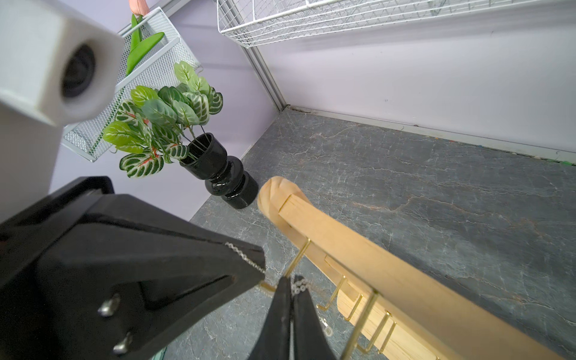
how big is the glossy black vase lengthwise
19.5 cm
For this photo, is the potted plant or the glossy black vase closer to the camera?
the potted plant
